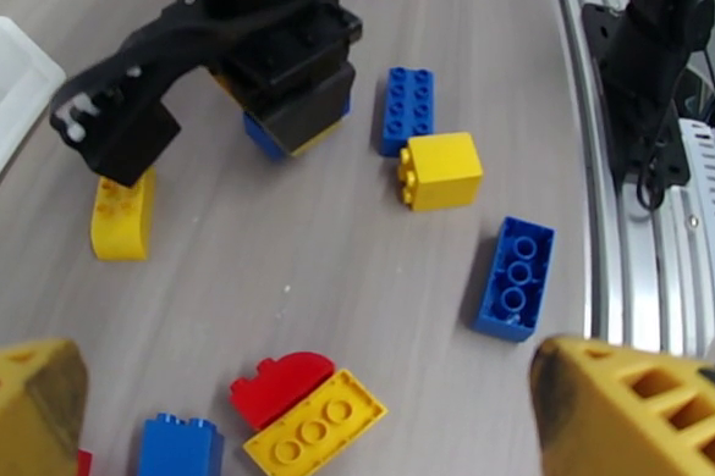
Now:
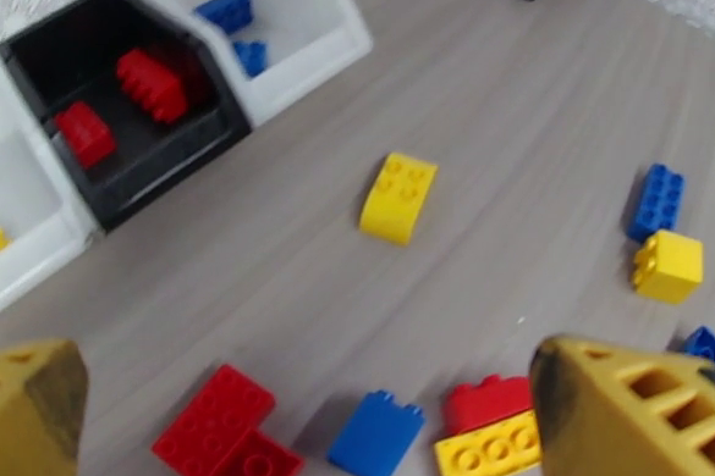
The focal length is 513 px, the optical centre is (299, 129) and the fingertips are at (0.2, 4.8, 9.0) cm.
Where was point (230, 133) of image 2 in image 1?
out of view
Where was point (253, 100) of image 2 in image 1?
out of view
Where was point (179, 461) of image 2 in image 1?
out of view
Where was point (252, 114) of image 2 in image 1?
out of view
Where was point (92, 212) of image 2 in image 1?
out of view
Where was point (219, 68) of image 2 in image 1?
out of view
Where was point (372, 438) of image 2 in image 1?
[171, 463]
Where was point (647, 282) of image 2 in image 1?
[418, 197]
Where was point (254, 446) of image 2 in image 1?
out of view
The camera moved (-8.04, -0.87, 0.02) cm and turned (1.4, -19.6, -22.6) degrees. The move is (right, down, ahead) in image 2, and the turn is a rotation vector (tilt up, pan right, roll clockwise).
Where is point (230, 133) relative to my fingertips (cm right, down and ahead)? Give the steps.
Match in image 1: out of view, so can't triangulate
Depth by eye ≈ 33.0 cm
Right of the camera = (x - centre x) · depth / focal length = (230 - 299) · 33.0 / 513 = -4.4 cm
Down from the camera = (y - centre y) · depth / focal length = (133 - 129) · 33.0 / 513 = 0.3 cm
From the fingertips = (right, down, depth) - fingertips = (-4.4, 0.3, 33.0) - (0.2, 4.8, 9.0) = (-4.6, -4.5, 24.0) cm
Is that point where the fingertips would close? no
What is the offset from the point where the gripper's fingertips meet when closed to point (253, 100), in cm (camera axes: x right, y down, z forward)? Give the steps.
Match in image 1: out of view, so can't triangulate
Depth by eye ≈ 33.7 cm
Right of the camera = (x - centre x) · depth / focal length = (253 - 299) · 33.7 / 513 = -3.0 cm
Down from the camera = (y - centre y) · depth / focal length = (100 - 129) · 33.7 / 513 = -1.9 cm
From the fingertips = (right, down, depth) - fingertips = (-3.0, -1.9, 33.7) - (0.2, 4.8, 9.0) = (-3.2, -6.7, 24.7) cm
Is that point where the fingertips would close? no
